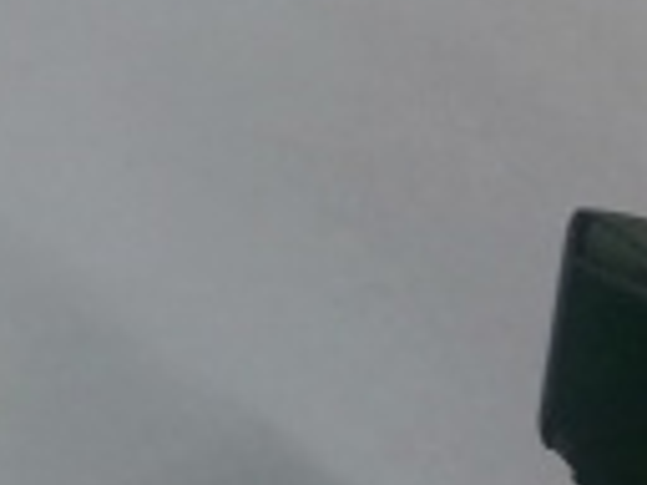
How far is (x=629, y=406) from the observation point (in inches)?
3.73

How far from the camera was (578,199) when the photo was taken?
0.564ft

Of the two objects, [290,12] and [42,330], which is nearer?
[42,330]

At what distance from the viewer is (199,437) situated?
0.481 feet

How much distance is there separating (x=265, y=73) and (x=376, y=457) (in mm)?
63

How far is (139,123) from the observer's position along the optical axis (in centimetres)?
16.9

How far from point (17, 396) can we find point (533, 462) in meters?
0.067

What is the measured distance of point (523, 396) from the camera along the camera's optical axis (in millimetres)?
156

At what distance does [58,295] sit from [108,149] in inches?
1.02

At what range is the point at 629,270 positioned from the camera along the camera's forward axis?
94 mm

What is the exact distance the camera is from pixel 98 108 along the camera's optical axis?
170 mm

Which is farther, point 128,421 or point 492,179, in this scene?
point 492,179

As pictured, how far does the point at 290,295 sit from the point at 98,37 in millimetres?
55

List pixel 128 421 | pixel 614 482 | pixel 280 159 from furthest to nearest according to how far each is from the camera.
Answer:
pixel 280 159 > pixel 128 421 > pixel 614 482

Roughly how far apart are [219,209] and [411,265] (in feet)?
0.092

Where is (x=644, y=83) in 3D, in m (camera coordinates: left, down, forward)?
(-0.047, -0.024, 0.183)

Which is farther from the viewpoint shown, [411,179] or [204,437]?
[411,179]

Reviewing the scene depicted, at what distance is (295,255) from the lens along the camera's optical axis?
0.161m

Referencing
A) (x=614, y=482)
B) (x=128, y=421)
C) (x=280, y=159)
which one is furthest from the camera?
(x=280, y=159)

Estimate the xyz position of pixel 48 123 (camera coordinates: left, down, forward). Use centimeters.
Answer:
(4.2, -1.8, 16.7)

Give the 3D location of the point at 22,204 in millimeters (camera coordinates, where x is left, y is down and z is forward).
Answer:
(44, -6, 160)

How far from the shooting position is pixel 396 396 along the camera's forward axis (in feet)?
0.502
